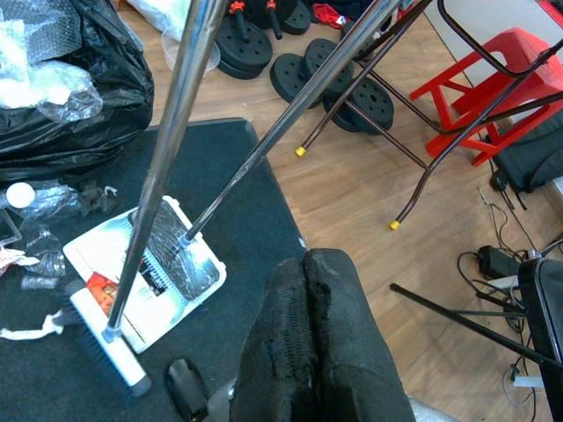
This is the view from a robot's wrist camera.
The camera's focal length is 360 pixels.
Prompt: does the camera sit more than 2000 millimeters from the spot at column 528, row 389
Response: No.

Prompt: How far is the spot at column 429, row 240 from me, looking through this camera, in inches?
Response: The camera is 47.8 inches from the spot at column 429, row 240.

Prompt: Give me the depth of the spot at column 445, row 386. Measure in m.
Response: 1.015 meters or so.

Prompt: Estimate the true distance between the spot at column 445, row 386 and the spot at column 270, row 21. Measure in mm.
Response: It's about 1218 millimeters.

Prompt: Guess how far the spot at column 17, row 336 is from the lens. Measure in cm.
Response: It's 60.4 centimeters away.

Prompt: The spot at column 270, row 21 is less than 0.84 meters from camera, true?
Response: No.

